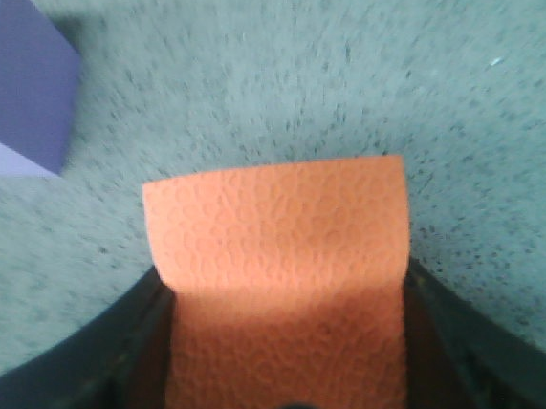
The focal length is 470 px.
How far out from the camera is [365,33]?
216 mm

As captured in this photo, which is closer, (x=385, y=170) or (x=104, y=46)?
(x=385, y=170)

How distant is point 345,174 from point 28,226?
166 millimetres

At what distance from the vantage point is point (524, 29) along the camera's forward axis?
0.682 ft

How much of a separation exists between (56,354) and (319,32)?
0.186m

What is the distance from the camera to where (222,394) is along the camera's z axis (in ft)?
0.329

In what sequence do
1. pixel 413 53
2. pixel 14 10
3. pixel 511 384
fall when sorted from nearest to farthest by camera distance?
1. pixel 511 384
2. pixel 14 10
3. pixel 413 53

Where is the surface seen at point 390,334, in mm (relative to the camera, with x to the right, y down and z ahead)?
(25, 28, 102)

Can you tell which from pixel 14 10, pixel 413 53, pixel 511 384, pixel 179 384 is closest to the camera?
pixel 511 384

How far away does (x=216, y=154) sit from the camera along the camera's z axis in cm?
21.1

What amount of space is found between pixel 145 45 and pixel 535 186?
187 mm

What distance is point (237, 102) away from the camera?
0.216 meters

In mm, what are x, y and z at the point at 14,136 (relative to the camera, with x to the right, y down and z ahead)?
(-98, -26, 180)

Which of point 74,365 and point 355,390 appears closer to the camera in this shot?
point 74,365

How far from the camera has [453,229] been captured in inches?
7.55

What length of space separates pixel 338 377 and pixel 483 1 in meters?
0.191

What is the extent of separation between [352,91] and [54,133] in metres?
0.133

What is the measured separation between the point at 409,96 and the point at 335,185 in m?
0.123

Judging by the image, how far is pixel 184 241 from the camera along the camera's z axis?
0.102 m

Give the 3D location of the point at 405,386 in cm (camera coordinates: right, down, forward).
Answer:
(2.8, 3.9, 10.2)

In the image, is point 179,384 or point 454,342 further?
point 179,384

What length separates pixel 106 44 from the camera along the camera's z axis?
229 mm

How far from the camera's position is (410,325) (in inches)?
3.87
